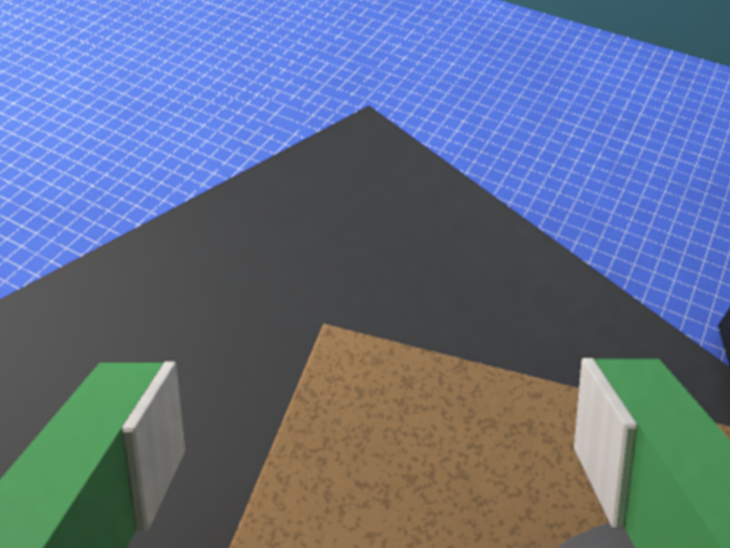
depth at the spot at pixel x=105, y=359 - 28.0 cm
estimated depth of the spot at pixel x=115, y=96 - 39.0 cm
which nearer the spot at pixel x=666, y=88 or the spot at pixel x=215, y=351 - the spot at pixel x=215, y=351
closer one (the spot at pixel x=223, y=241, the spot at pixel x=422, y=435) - the spot at pixel x=422, y=435
